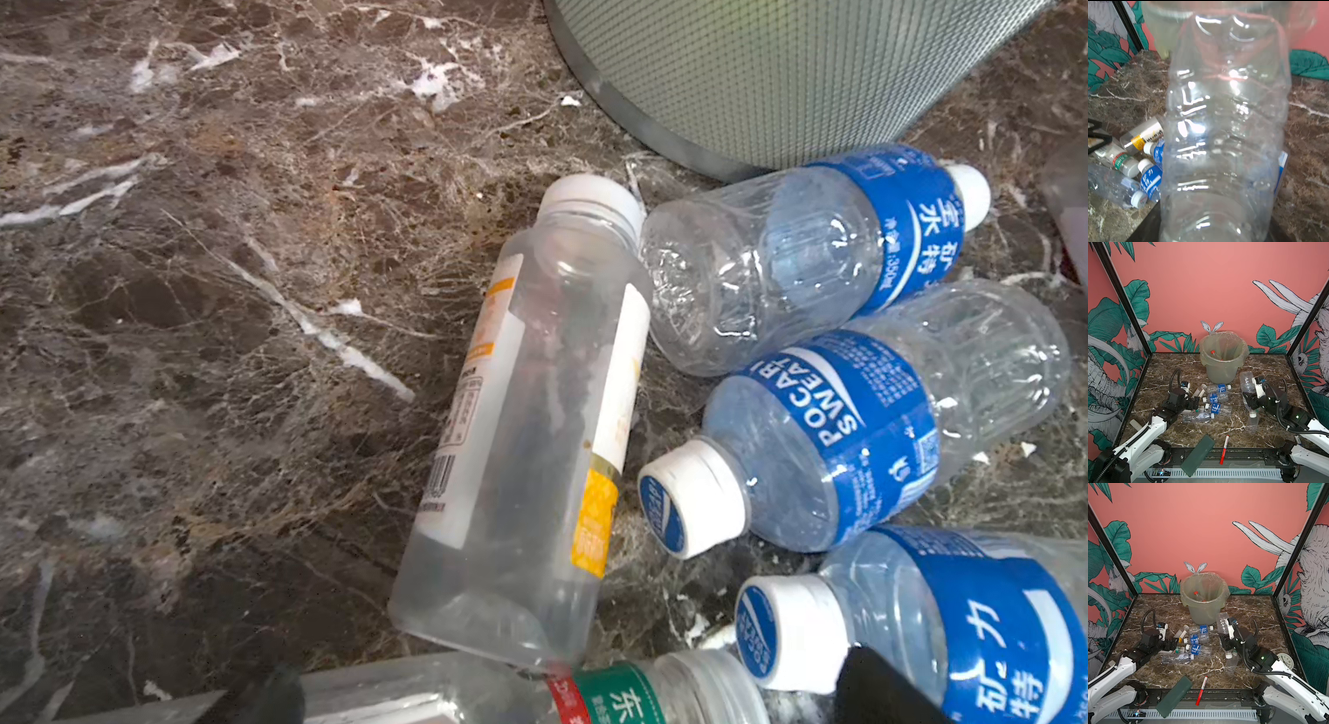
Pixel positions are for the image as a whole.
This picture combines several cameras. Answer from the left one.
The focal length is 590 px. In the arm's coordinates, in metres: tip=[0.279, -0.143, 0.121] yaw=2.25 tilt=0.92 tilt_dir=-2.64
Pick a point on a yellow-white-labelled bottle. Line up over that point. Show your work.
Yellow-white-labelled bottle: at (533, 419)
Spot straight below the gripper: (504, 666)
Error right in the picture ≈ 0.005 m
Error up in the picture ≈ 0.059 m
Picture right, in the arm's axes = (cos(yaw), sin(yaw)) = (cos(2.25), sin(2.25)) = (-0.628, 0.778)
Picture up, in the arm's axes = (-sin(yaw), cos(yaw)) = (-0.778, -0.628)
Move = error right × picture right + error up × picture up = 0.005 × (-0.628, 0.778) + 0.059 × (-0.778, -0.628) = (-0.049, -0.033) m
Goal = tip + move = (0.279, -0.143) + (-0.049, -0.033) = (0.230, -0.176) m
Length of the move = √((-0.049)² + (-0.033)²) = 0.059 m
Lined up already (within 0.02 m)? 0.059 ≥ 0.02, so no
